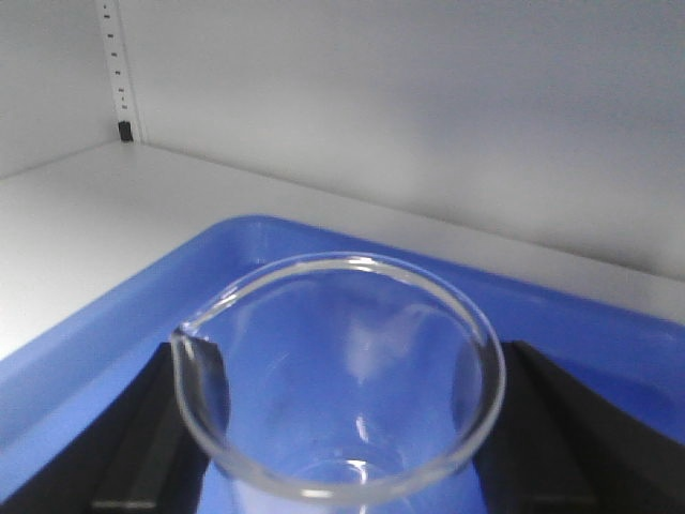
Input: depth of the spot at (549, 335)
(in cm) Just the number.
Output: 31.6
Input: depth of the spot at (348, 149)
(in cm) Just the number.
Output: 49.3
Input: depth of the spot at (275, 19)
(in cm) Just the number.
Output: 47.5
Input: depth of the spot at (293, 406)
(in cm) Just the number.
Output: 12.2
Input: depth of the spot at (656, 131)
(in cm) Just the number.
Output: 36.5
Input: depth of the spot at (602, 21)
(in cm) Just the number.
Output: 35.6
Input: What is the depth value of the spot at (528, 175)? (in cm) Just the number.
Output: 42.0
